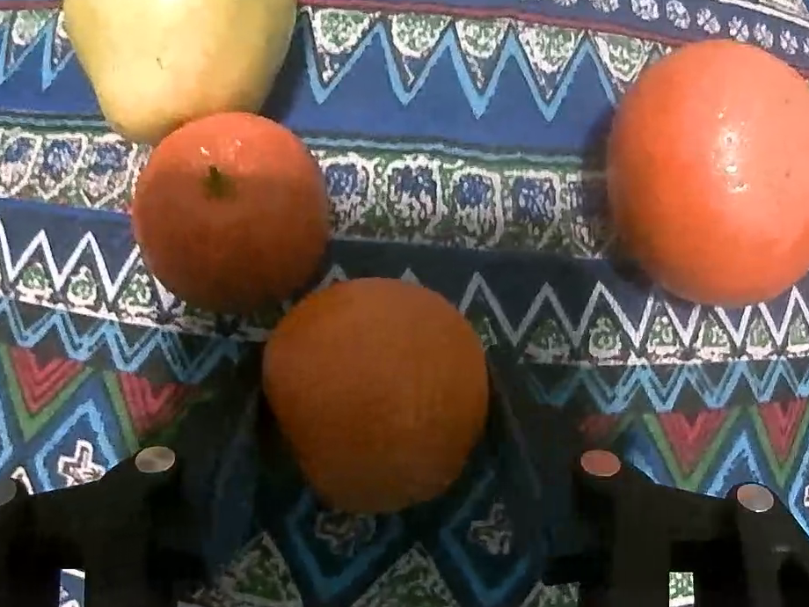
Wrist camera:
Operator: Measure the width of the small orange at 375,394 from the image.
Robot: That'd be about 4.1 centimetres.
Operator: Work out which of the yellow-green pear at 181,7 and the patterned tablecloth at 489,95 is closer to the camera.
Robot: the yellow-green pear
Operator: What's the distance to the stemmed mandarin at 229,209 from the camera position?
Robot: The camera is 10.5 centimetres from the stemmed mandarin at 229,209.
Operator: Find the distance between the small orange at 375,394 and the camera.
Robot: The depth is 8.9 centimetres.
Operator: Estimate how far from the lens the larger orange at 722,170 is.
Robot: 10.1 centimetres or so.
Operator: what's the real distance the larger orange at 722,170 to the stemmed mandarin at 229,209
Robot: Best guess: 10.4 centimetres.
